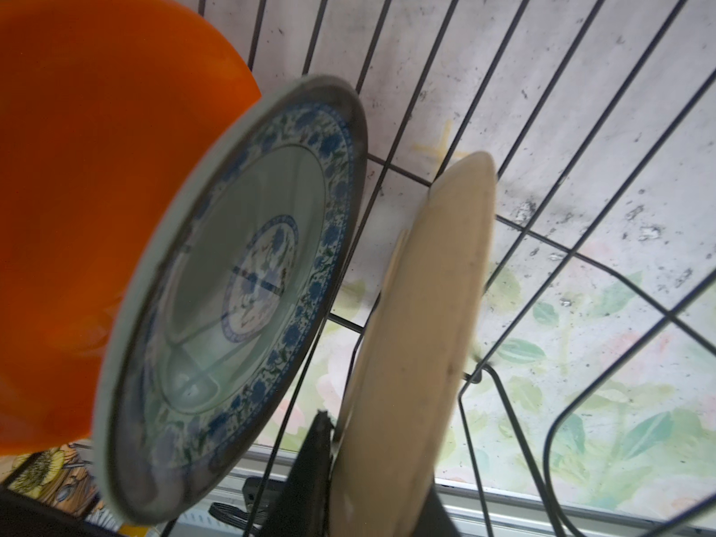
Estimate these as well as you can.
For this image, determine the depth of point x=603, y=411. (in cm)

22.7 centimeters

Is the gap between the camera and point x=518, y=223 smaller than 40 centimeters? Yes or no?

yes

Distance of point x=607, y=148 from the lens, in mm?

154 millimeters

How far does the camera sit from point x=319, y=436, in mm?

82 millimeters

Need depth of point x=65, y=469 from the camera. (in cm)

35.9 centimeters

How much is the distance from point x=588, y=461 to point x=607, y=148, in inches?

9.2 inches

